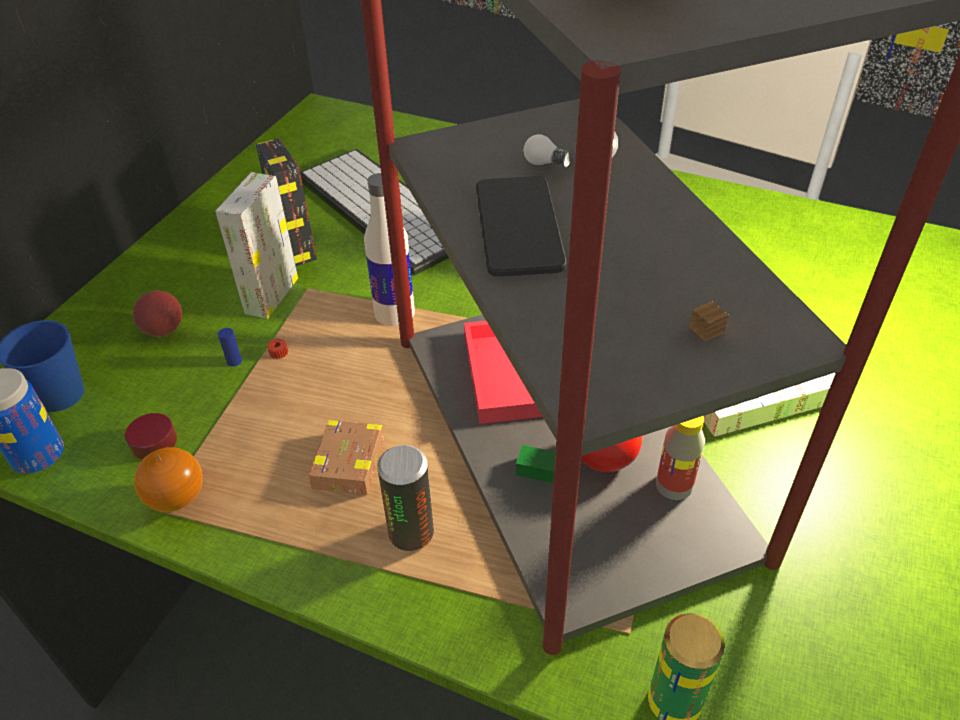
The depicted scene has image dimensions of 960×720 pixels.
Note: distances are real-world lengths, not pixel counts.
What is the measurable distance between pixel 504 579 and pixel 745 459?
34.8cm

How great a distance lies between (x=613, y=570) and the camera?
3.103 feet

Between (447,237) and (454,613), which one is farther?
(454,613)

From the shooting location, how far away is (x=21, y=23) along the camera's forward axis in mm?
1117

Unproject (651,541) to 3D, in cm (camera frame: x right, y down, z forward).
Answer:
(19.4, 20.5, 97.1)

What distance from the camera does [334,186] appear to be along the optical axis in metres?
1.499

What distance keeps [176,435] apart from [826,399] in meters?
0.785

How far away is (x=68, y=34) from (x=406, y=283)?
0.587m

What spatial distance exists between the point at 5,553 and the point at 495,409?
2.754ft

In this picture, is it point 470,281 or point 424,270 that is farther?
point 424,270

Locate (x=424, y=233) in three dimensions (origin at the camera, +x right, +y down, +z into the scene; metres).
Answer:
(-0.090, -0.205, 1.395)

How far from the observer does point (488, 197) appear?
900 millimetres

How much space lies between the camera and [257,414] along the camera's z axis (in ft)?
3.745

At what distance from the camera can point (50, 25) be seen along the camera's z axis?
3.799 ft

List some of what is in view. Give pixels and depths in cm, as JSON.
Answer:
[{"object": "ball", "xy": [157, 313], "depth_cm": 121.1}, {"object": "box", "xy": [346, 457], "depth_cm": 105.2}]

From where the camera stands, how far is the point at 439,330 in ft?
4.022

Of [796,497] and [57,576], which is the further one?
[57,576]

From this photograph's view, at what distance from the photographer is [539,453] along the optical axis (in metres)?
1.034
